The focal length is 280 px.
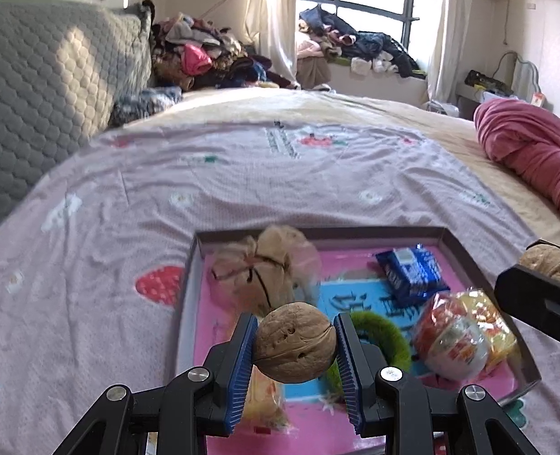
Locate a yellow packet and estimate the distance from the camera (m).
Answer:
(263, 400), 0.153 m

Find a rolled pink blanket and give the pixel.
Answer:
(543,155)

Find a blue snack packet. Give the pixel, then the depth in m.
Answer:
(411, 271), 0.253 m

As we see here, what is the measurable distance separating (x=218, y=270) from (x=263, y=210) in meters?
0.124

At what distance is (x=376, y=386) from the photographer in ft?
0.233

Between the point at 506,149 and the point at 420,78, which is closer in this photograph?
the point at 506,149

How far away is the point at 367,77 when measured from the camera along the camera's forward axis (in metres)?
2.320

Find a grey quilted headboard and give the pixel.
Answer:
(7, 110)

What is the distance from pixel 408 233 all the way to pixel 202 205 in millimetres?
266

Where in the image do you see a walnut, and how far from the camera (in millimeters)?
[295, 343], 96 millimeters

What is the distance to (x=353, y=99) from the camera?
122.4 cm

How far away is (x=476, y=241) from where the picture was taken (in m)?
0.336

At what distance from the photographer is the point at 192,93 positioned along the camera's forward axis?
1.312m

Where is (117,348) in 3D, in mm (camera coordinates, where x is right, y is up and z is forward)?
(-143, -101, 198)

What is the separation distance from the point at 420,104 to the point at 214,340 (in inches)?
118.96

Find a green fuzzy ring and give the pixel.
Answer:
(386, 342)

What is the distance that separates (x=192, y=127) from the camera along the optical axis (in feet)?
2.143

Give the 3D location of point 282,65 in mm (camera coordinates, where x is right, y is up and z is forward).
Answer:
(-2, 1293, 1966)

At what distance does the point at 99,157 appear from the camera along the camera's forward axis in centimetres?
50.5

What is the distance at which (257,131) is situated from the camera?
0.641 metres

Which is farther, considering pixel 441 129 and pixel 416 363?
pixel 441 129

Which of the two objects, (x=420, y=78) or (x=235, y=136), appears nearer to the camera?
(x=235, y=136)

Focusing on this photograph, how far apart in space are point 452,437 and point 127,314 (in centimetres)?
26.3
